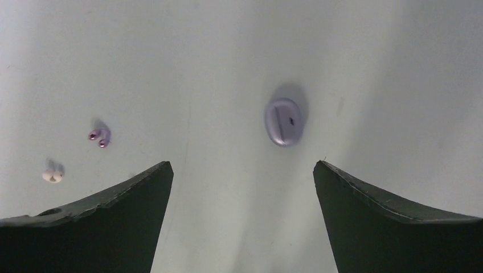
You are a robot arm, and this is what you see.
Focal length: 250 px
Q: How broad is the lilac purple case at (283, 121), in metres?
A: 0.046 m.
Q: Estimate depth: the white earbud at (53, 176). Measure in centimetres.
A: 38.1 cm.
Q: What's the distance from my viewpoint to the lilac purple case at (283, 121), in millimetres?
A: 316 mm.
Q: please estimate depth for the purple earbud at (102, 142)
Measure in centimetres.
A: 36.1 cm.
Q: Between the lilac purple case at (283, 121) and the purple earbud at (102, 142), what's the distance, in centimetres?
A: 26.7 cm.
